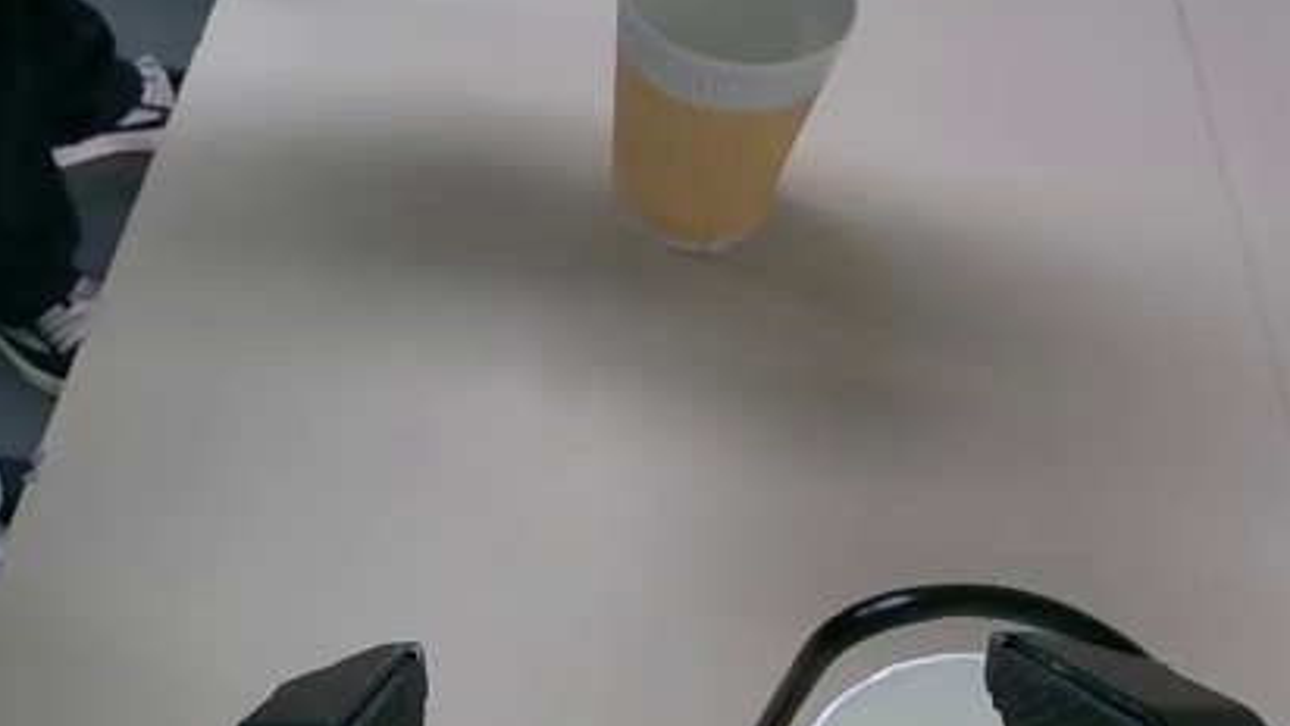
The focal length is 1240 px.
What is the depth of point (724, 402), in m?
0.396
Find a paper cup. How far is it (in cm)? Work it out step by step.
Position in the image: (734, 14)
Opposite edges: (617, 37), (804, 124)
Span in the image = √((804 − 617)² + (124 − 37)²) = 206 px
Physical span ≈ 6.5 cm
Depth = focal length × physical span ÷ span in the image = 1240 × 6.5 ÷ 206 = 39.1 cm
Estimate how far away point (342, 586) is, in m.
0.342
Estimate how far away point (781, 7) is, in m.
0.393
